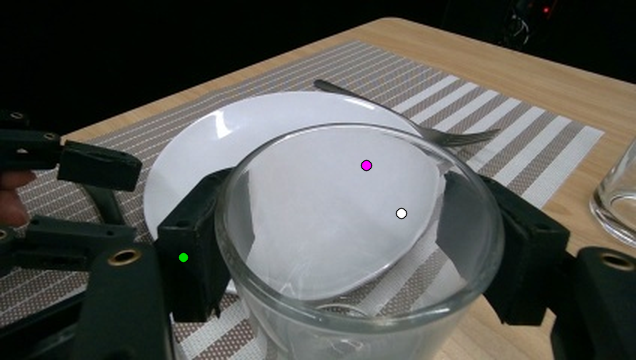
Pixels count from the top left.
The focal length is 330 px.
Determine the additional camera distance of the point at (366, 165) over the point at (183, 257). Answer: 0.045 m
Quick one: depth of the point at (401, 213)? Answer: 0.117 m
